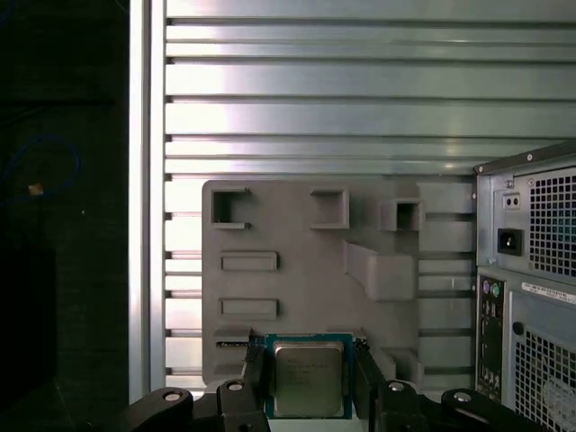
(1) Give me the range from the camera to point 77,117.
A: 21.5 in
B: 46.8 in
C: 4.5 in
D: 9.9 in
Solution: B
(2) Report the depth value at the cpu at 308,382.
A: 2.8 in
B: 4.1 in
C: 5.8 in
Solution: C
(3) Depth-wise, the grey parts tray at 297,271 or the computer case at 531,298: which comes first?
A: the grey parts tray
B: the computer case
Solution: B
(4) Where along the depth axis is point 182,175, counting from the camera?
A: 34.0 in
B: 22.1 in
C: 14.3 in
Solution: C
